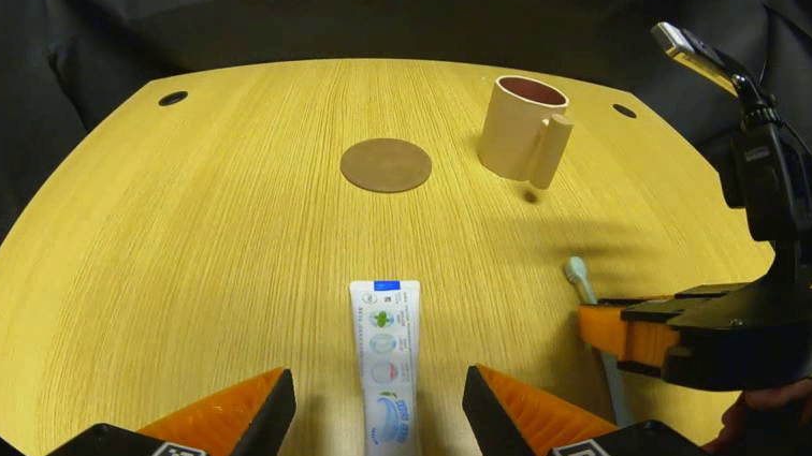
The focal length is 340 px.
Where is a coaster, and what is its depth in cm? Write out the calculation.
Location: (386, 164)
Edge pixels: (339, 166), (432, 166)
Size in pixels = 432 - 339 = 93 px
Actual size: about 9.1 cm
Distance from the camera = focal length * actual size / size in pixels = 340 * 9.1 / 93 = 33.3 cm
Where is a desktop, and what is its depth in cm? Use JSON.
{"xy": [149, 275], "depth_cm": 23.5}
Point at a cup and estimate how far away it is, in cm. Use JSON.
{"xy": [523, 128], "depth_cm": 27.8}
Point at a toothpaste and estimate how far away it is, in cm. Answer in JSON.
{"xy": [387, 382], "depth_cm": 17.7}
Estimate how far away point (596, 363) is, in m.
0.202
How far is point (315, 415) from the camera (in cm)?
18.0
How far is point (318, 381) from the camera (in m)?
0.195
